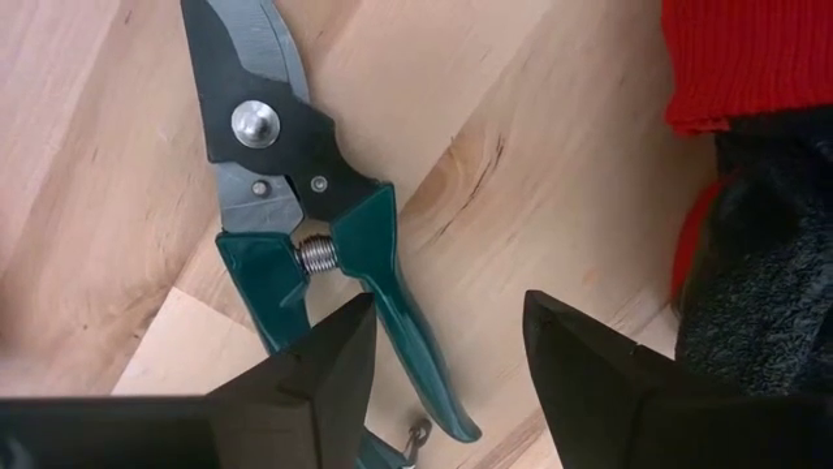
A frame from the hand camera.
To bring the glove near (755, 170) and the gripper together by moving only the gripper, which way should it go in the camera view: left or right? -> right
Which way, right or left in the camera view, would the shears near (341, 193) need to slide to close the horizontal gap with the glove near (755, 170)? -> right
